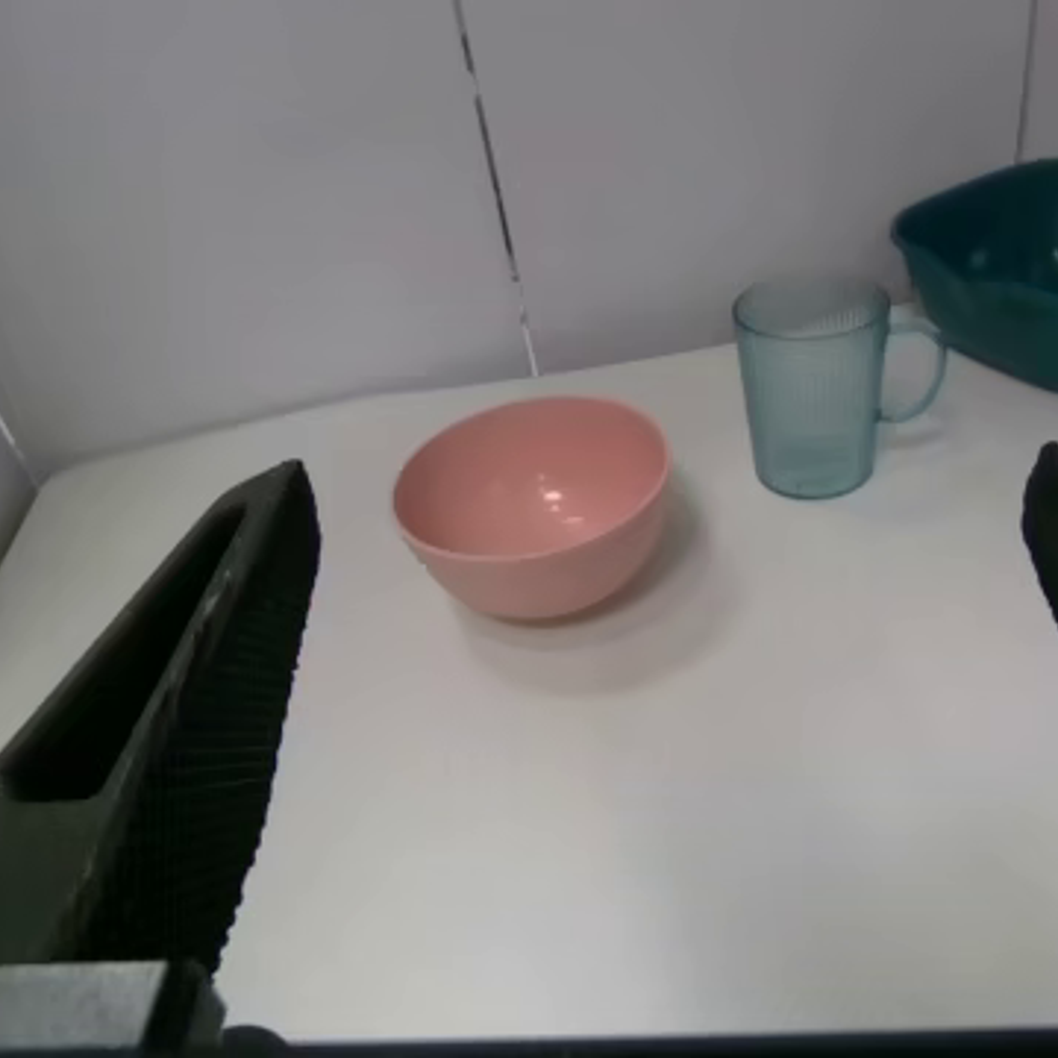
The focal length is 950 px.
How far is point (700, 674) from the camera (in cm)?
46.1
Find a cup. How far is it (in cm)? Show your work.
Pixel: (806, 398)
Edges: (832, 279), (859, 483)
Span in pixels = sqrt((859 - 832)^2 + (483 - 279)^2) = 206 px
Actual span ≈ 11.8 cm
Depth = focal length * actual span / span in pixels = 950 * 11.8 / 206 = 54.4 cm
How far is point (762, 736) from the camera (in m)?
0.425
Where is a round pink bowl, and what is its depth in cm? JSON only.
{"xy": [533, 486], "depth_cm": 55.9}
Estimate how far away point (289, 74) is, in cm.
62.0
